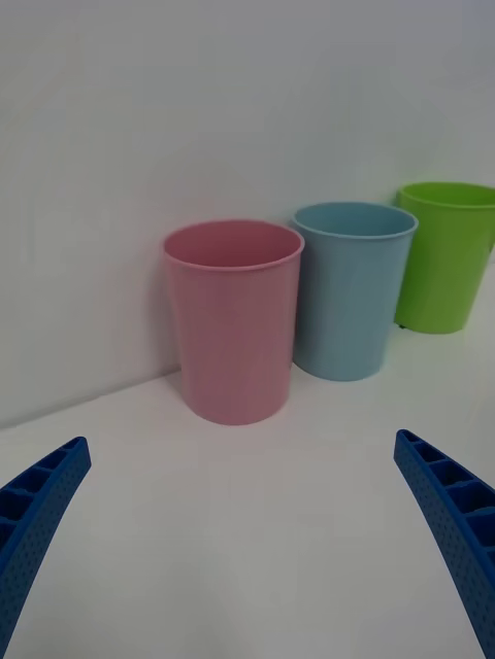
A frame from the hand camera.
### Depth reading at the pink bin at (234, 325), in cm? A rough figure will do.
approximately 45 cm

### Along the viewing direction, how far away is the point at (141, 113), in cm? A rough figure will do.
approximately 45 cm

### How far away from the viewer does the point at (225, 630) sit, in cm? A rough figure will do.
approximately 33 cm

### If I'm looking through this camera, how far away is the point at (336, 167), in cm? A rough figure will do.
approximately 61 cm

